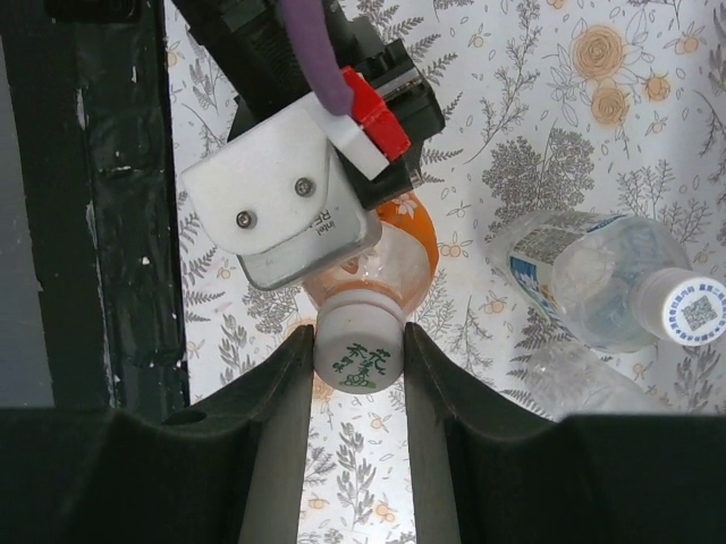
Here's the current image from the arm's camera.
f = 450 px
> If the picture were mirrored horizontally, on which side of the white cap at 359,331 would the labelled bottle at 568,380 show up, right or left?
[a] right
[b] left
[b]
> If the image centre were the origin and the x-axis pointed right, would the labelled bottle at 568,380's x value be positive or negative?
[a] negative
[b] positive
[b]
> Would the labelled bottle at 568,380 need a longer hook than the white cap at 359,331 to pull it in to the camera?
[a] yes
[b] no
[a]
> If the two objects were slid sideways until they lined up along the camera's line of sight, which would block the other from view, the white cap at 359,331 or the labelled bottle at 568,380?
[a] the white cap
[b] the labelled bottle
[a]
